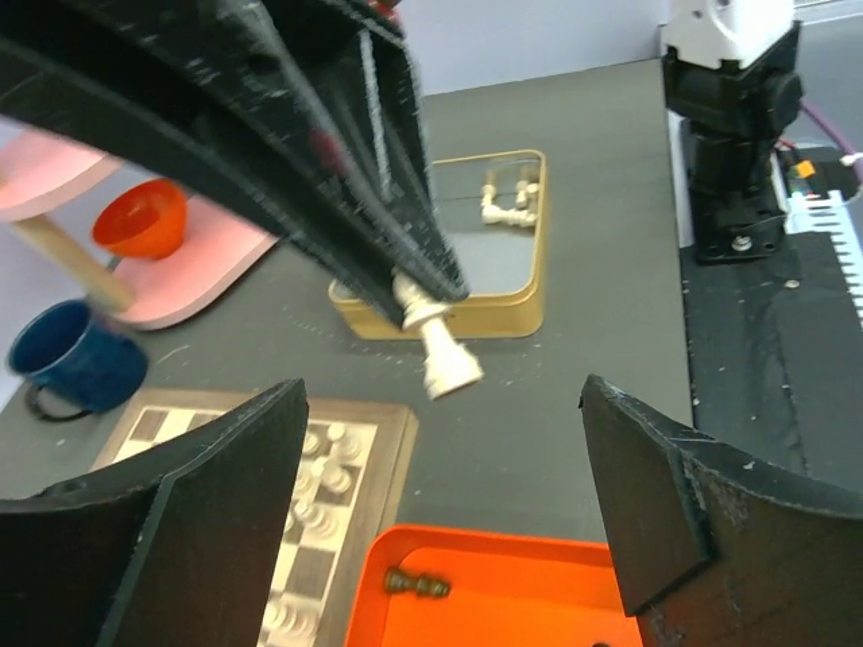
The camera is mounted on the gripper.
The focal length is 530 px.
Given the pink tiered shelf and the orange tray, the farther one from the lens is the pink tiered shelf.
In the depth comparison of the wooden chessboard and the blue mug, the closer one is the wooden chessboard.
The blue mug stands 85 mm high.
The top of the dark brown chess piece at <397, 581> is 19 mm above the tabletop.
